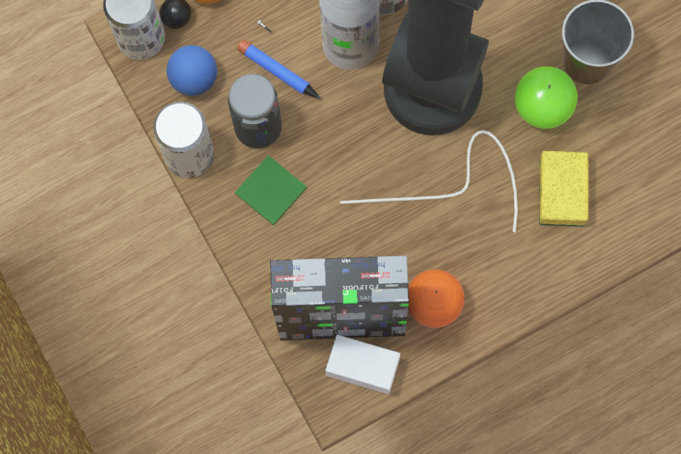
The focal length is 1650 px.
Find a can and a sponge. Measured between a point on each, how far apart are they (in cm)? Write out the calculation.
Can: pixel (184, 139), depth ≈ 206.1 cm
Sponge: pixel (563, 189), depth ≈ 212.8 cm
Gap in the image plane ≈ 48.7 cm
Depth gap = 212.8 - 206.1 = 6.7 cm
Distance = √(gap in the image plane² + depth gap²) = √(48.7² + 6.7²) = 49.2 cm
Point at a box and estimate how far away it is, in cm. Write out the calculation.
Position in the image: (362, 364)
Edge pixels: (330, 354), (394, 373)
Span in pixels = √((394 - 330)² + (373 - 354)²) = 67 px
Physical span ≈ 8.4 cm
Depth = focal length · physical span / span in pixels = 1650 · 8.4 / 67 = 206.9 cm
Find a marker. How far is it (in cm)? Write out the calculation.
Position in the image: (277, 69)
Edge pixels: (240, 44), (320, 98)
Span in pixels = √((320 - 240)² + (98 - 44)²) = 97 px
Physical span ≈ 13.1 cm
Depth = focal length · physical span / span in pixels = 1650 · 13.1 / 97 = 222.8 cm
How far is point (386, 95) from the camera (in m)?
2.167
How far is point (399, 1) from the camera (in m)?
2.198
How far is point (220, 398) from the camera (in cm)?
287.1
